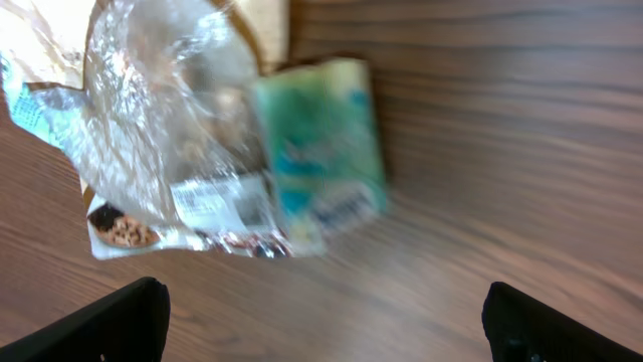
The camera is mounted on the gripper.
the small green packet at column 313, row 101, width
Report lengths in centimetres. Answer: My estimate is 5.1 centimetres.
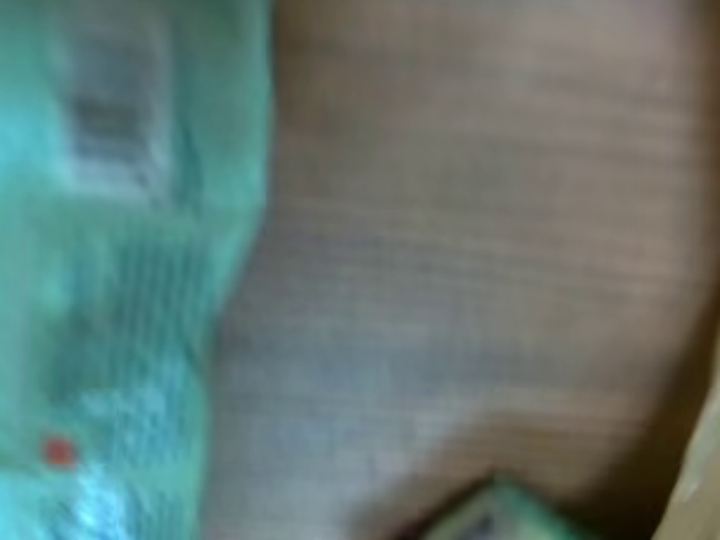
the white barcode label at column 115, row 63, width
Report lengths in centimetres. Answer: My estimate is 1.5 centimetres.
